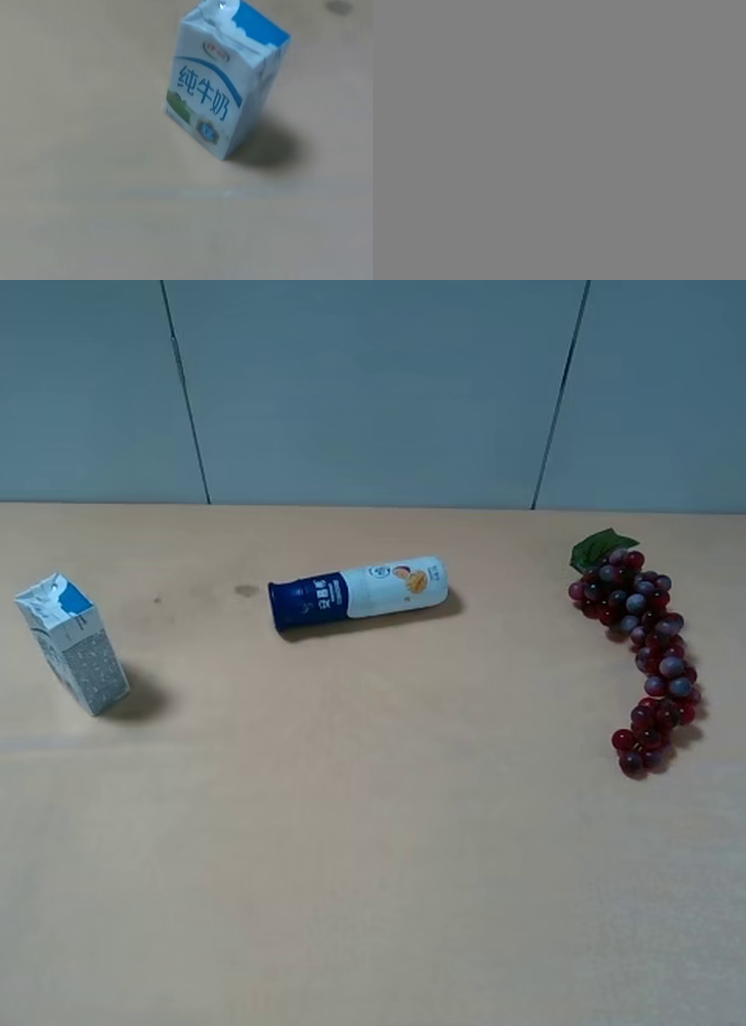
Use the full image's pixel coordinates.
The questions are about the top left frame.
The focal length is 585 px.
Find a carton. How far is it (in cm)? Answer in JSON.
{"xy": [226, 75], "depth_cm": 38.5}
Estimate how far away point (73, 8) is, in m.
0.515
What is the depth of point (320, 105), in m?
0.486
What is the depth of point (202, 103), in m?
0.424
